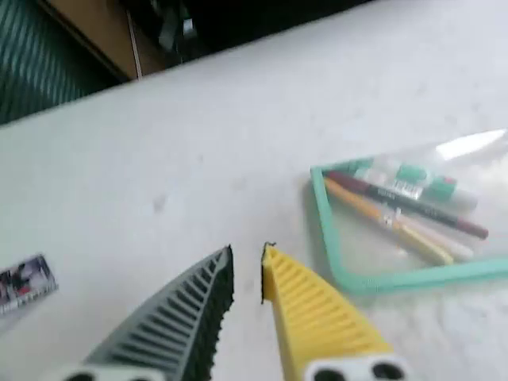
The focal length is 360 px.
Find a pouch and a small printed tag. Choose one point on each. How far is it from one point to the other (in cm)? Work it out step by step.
Pouch: at (397, 274), depth ≈ 29.9 cm
Small printed tag: at (24, 282), depth ≈ 38.0 cm
Offset in the image plane ≈ 36.3 cm
Depth offset = 38.0 - 29.9 = 8.1 cm
Total distance = sqrt(offset in the image plane^2 + depth offset^2) = sqrt(36.3^2 + 8.1^2) = 37.2 cm
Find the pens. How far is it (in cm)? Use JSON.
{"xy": [404, 200], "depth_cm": 33.5}
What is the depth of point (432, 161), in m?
0.347
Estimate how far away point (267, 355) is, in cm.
30.2
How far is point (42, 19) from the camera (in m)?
0.954
